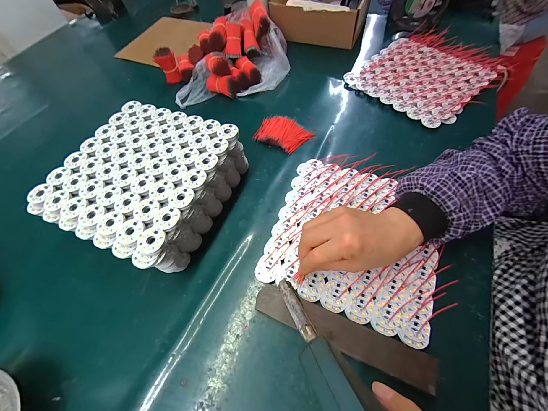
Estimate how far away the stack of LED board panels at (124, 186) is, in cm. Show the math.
Endpoints: (32, 188), (186, 265)
True span: about 26.8 cm
Span in the image = sqrt((186 - 32)^2 + (265 - 188)^2) = 172 px
Focal length: about 240 px
Depth = focal length * true span / span in the image = 240 * 26.8 / 172 = 37.4 cm
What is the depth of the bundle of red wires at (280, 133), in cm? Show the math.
Endpoints: (263, 119), (311, 139)
True span: about 9.8 cm
Span in the image = sqrt((311 - 263)^2 + (139 - 119)^2) = 52 px
Depth = focal length * true span / span in the image = 240 * 9.8 / 52 = 45.2 cm
